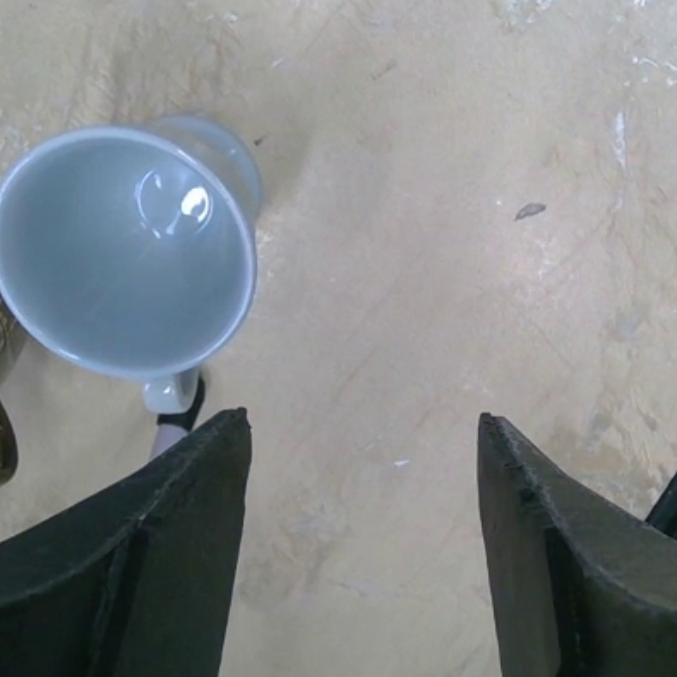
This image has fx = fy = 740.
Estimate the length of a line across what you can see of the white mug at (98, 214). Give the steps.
True size ≈ 8.3 cm
Edges: (16, 166), (249, 304)
Apparent size = √((249 − 16)² + (304 − 166)²) = 271 px
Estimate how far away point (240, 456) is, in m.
0.138
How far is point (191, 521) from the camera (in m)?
0.103
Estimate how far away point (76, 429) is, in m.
0.370
